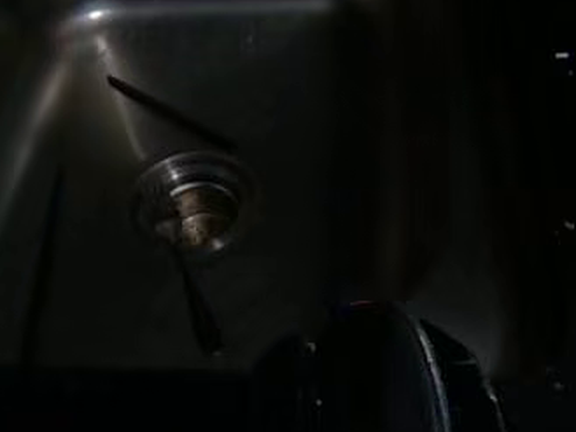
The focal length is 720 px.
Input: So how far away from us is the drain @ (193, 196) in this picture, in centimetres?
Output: about 56.8 cm
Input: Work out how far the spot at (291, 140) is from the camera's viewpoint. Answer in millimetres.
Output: about 593 mm
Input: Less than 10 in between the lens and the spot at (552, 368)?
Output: yep
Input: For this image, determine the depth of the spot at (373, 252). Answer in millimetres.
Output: about 518 mm
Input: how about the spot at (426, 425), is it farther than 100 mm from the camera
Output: nope
